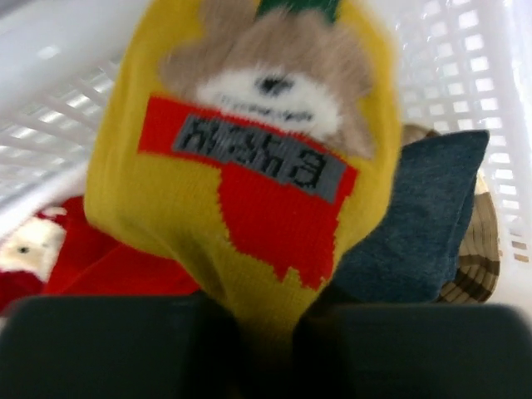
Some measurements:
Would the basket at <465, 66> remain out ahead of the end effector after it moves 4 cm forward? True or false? True
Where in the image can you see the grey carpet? I can't spot any grey carpet.
